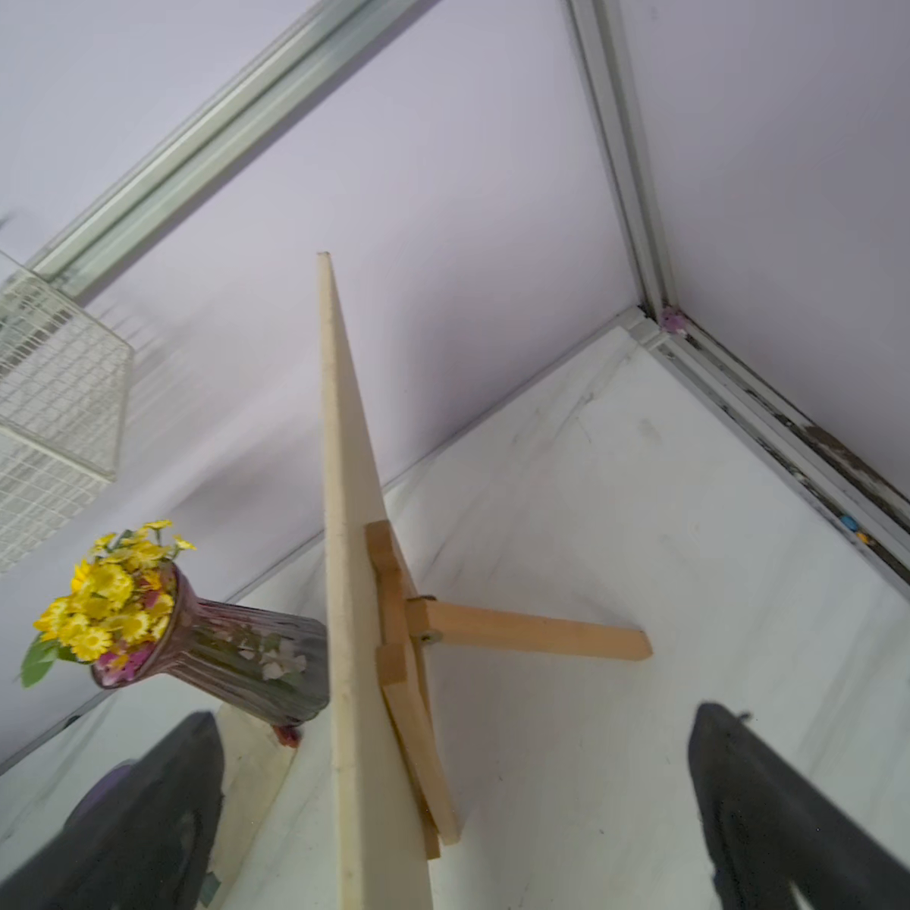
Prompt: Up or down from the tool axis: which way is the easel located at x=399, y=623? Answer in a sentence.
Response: It's down in the gripper's frame.

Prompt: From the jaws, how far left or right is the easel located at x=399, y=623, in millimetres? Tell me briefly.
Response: 28 millimeters to the left, roughly.

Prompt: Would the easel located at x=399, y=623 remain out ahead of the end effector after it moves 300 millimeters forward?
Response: No

